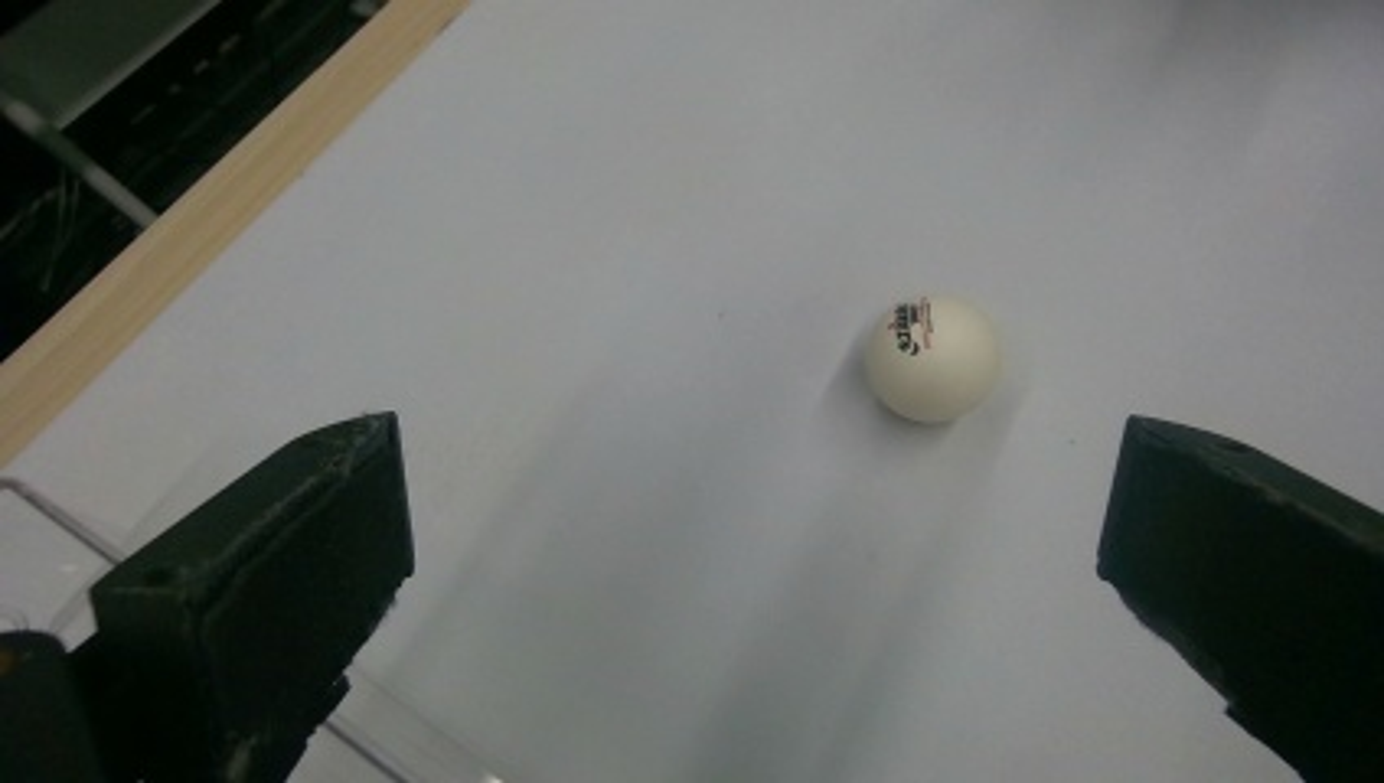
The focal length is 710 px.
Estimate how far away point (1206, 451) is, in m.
0.072
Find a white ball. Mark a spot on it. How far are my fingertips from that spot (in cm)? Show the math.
Where the fingertips would meet: pixel (752, 439), depth ≈ 11.4 cm
White ball: pixel (935, 344), depth ≈ 20.8 cm
Ahead = object depth - fingertip depth = 20.8 - 11.4 = 9.4 cm
Right of the fingertips ≈ 6.2 cm
Down from the fingertips ≈ -2.2 cm
Straight-line distance = sqrt(ahead^2 + right^2 + down^2) = sqrt(9.4^2 + 6.2^2 + (-2.2)^2) = 11.5 cm
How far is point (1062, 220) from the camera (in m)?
0.268
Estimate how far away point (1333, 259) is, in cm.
24.0
